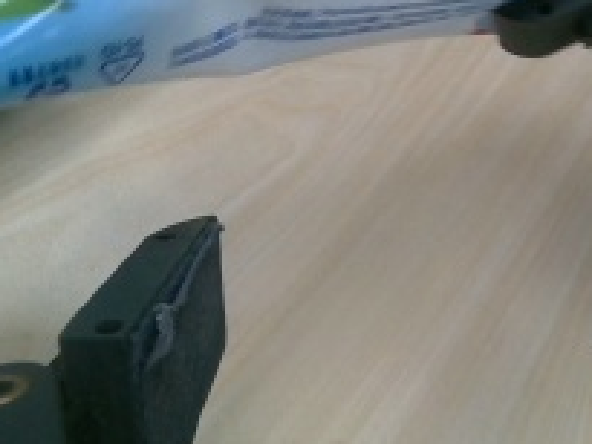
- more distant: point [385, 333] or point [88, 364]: Point [385, 333].
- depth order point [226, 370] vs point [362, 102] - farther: Point [362, 102].
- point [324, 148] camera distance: 25.1cm.
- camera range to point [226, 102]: 24.3cm.
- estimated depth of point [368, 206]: 24.4cm.
